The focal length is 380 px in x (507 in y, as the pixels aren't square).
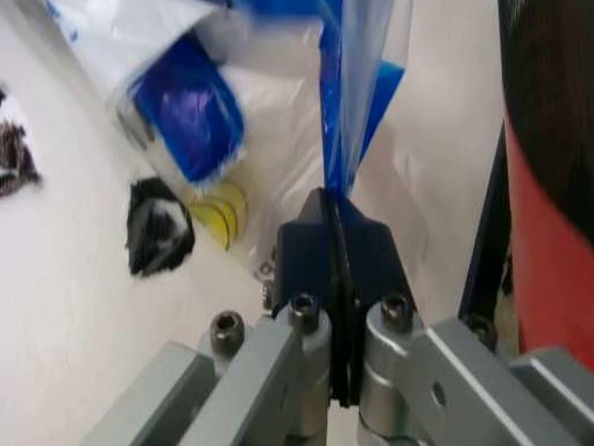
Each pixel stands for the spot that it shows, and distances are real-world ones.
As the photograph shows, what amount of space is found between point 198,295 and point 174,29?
17.3 centimetres

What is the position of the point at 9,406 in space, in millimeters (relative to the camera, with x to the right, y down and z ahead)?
(-210, 101, 276)

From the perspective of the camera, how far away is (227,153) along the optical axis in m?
0.30

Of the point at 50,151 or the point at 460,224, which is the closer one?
the point at 50,151

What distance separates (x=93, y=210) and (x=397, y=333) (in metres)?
0.29

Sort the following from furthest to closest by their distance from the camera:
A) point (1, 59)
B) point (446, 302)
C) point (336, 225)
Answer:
point (446, 302) > point (1, 59) > point (336, 225)

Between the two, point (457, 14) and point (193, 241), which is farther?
point (457, 14)

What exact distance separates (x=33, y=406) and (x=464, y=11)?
1.878 ft

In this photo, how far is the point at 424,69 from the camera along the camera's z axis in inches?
18.32

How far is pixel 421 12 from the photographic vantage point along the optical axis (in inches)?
18.48

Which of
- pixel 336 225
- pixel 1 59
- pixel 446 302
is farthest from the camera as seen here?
pixel 446 302

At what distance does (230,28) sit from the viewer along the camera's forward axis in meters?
0.26

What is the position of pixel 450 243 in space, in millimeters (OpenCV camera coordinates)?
(189, 20, 466)

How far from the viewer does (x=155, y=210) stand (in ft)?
1.06

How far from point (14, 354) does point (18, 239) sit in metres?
0.06

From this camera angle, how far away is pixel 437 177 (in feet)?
1.52

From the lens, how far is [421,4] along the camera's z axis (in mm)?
470

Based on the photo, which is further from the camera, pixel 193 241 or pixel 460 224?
pixel 460 224

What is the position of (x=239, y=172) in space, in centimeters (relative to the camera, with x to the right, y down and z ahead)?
(-4.6, -3.0, 30.8)

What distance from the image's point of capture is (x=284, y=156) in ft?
1.02

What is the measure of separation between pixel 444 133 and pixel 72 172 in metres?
0.41

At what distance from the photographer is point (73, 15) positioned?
0.812ft

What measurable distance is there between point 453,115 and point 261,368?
0.48 metres
